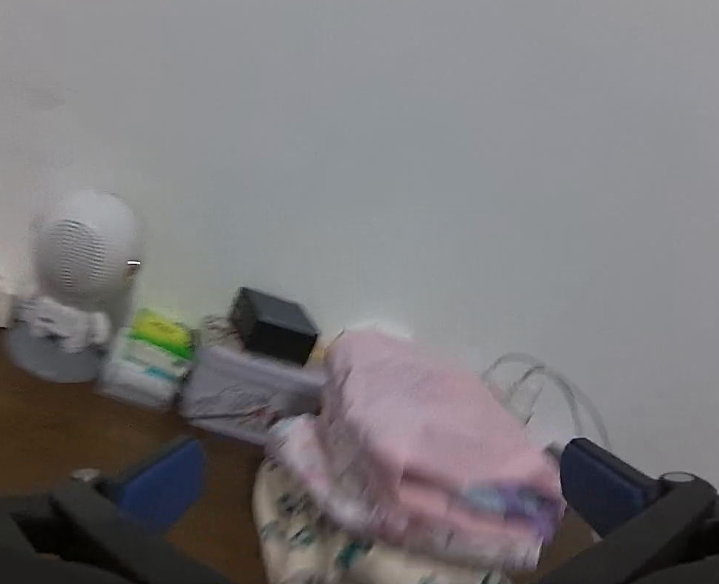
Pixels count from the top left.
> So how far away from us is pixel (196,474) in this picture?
About 14.6 centimeters
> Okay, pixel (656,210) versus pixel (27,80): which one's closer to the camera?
Pixel (27,80)
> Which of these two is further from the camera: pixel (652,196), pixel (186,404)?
Pixel (652,196)
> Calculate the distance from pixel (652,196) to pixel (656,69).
About 14.1 centimeters
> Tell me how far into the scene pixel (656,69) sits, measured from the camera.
About 49.0 centimeters
